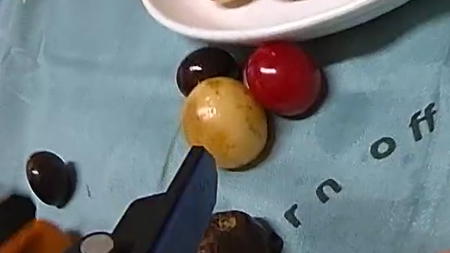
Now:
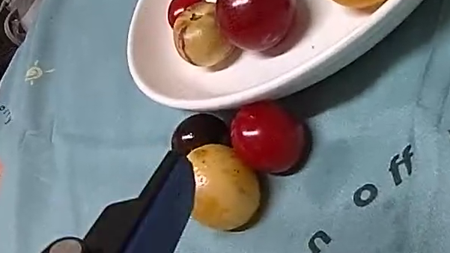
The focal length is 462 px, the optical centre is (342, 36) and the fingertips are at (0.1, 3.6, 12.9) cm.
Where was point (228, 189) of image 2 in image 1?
[237, 124]
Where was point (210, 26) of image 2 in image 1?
out of view
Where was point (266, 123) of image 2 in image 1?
[284, 63]
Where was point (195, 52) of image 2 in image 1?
out of view
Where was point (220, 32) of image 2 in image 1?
out of view
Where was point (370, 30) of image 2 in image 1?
out of view
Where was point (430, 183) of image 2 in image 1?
out of view
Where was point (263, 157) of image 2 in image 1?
[276, 97]
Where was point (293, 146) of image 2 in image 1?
[310, 90]
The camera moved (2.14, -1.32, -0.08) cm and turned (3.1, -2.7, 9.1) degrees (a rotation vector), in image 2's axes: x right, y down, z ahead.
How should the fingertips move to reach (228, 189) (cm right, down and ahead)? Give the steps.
Same point in image 1: (237, 124)
Lens distortion: too large to triangulate
Estimated depth ≈ 17.9 cm
Right of the camera ≈ -4.7 cm
Down from the camera ≈ 6.3 cm
Offset = (right, down, depth) − fingertips = (-4.7, 6.3, 17.9) − (0.1, 3.6, 12.9) = (-4.8, 2.7, 5.0) cm
Would closing now pinch that exact spot? no
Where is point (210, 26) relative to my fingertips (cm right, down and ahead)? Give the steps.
Same point in image 1: out of view, so can't triangulate
Estimated depth ≈ 24.3 cm
Right of the camera ≈ -7.1 cm
Down from the camera ≈ -0.5 cm
Offset = (right, down, depth) − fingertips = (-7.1, -0.5, 24.3) − (0.1, 3.6, 12.9) = (-7.2, -4.1, 11.4) cm
Would closing now pinch that exact spot? no
